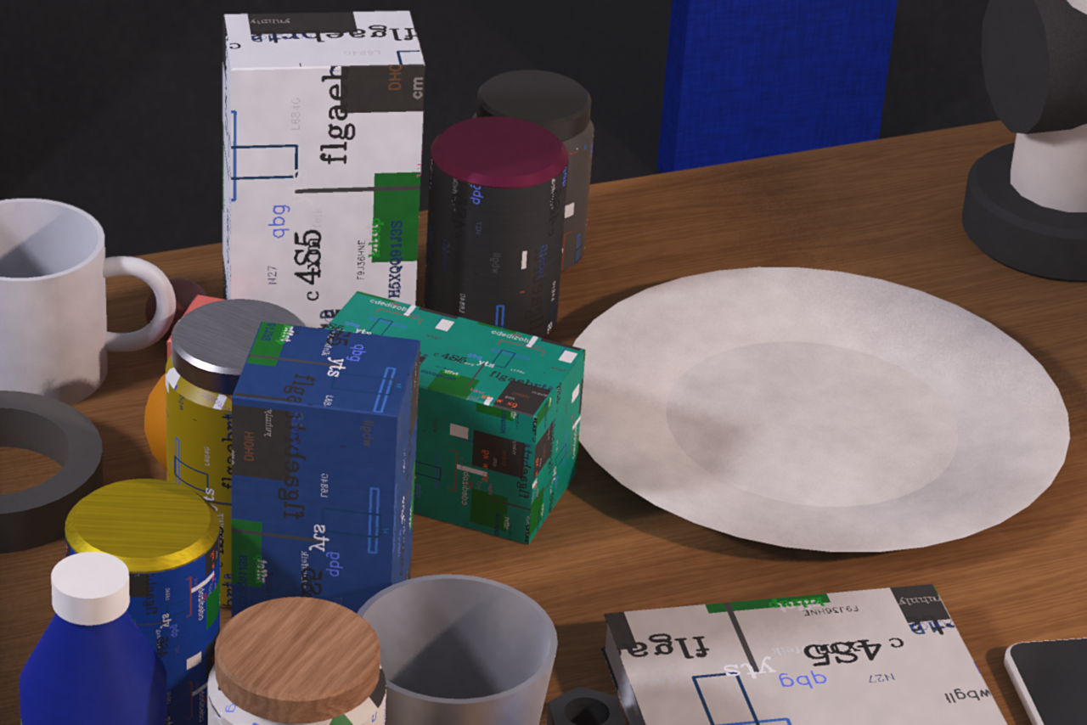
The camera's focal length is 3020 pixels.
does the spot at <907, 25> sit further than 2.1 meters away from the lens
Options: No | Yes
=> Yes
does the plate near <818, 409> sit further than 1 meter away from the lens
Options: Yes | No
=> Yes
does the box near <321, 159> sit further than 0.9 meters away from the lens
Options: Yes | No
=> Yes
does the mug near <66, 304> sit further than 4 meters away from the lens
Options: No | Yes
=> No
does the spot at <413, 614> sit further than 3.1 meters away from the lens
Options: No | Yes
=> No
does the spot at <814, 484> sit further than 3 meters away from the lens
Options: Yes | No
=> No
From this vantage point, how far off is the spot at <1027, 58>?
Options: 2.44 meters | 1.70 meters | 0.82 meters | 1.18 meters
=> 1.70 meters
